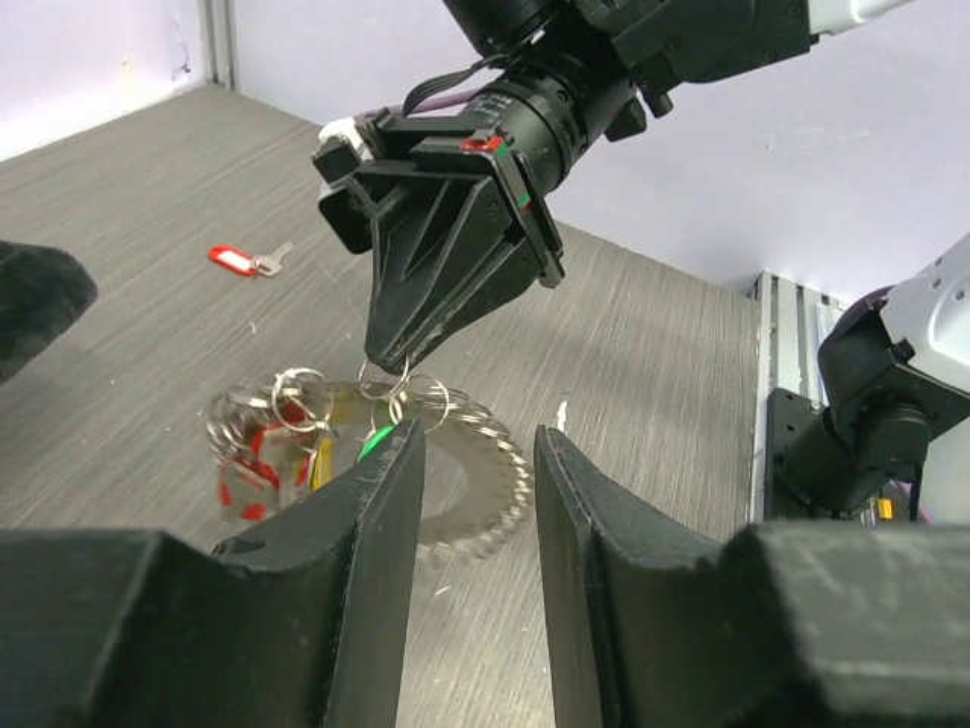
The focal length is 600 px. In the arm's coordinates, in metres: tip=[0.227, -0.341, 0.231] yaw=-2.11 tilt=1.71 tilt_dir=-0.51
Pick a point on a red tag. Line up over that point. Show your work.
Red tag: pixel (243, 258)
Going straight down, the gripper lands at: (399, 719)
Gap right in the image: about -0.174 m
Gap up in the image: about 0.338 m
Image right, in the arm's axes = (cos(yaw), sin(yaw)) = (cos(-2.11), sin(-2.11)) = (-0.513, -0.858)
Image up, in the arm's axes = (-sin(yaw), cos(yaw)) = (0.858, -0.513)
Move = gap right * image right + gap up * image up = -0.174 * (-0.513, -0.858) + 0.338 * (0.858, -0.513) = (0.379, -0.024) m
New position = tip + move = (0.227, -0.341) + (0.379, -0.024) = (0.606, -0.365) m
Length of the move = sqrt(0.379^2 + (-0.024)^2) = 0.380 m
Already lined up (within 0.02 m)? 0.380 >= 0.02, so no
